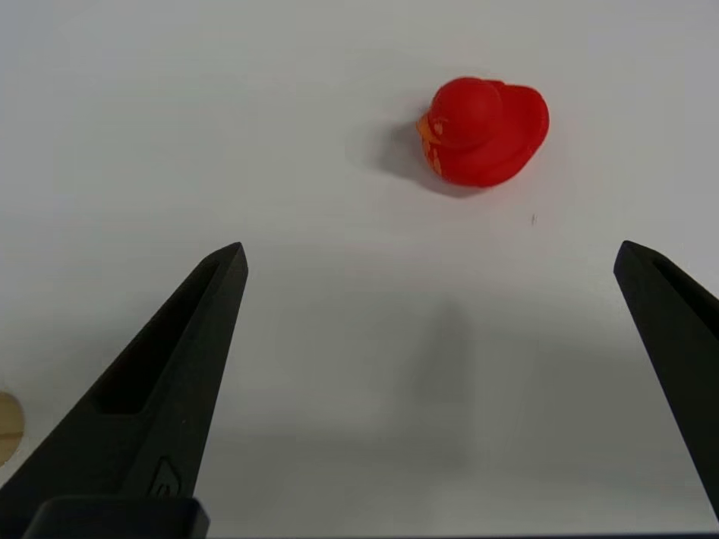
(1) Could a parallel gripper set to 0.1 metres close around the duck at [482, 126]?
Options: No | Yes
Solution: Yes
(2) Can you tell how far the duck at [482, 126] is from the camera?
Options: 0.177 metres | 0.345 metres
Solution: 0.177 metres
